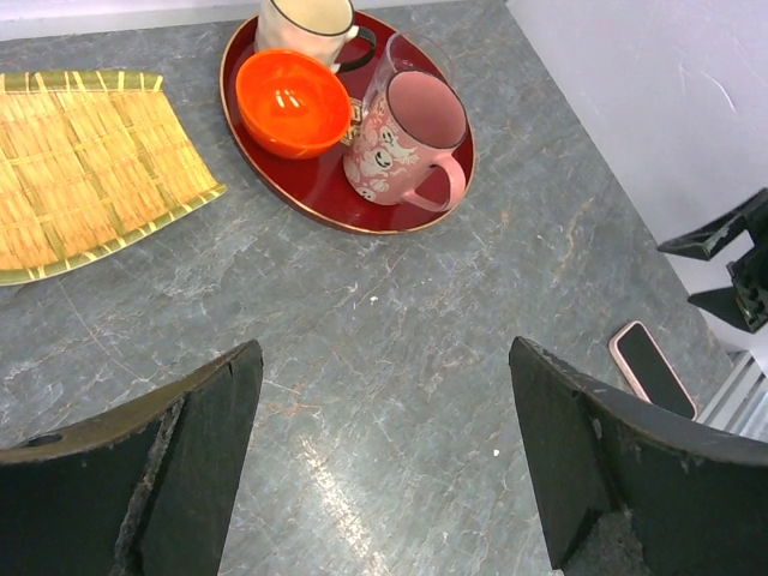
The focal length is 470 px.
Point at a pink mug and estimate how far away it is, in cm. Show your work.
Location: (414, 125)
Edge pixels: (400, 202), (418, 71)
Size in pixels = sqrt((418 - 400)^2 + (202 - 71)^2) = 132 px
Real size: about 12.8 cm
Depth = focal length * real size / size in pixels = 470 * 12.8 / 132 = 45.6 cm
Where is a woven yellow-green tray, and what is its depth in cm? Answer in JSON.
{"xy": [102, 167], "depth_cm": 39.5}
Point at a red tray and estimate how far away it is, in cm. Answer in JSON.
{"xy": [313, 185], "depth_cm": 48.7}
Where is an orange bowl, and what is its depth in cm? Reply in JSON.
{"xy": [294, 107], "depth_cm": 47.3}
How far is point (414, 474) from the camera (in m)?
0.440
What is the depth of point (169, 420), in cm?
8.7
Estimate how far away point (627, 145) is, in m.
0.746
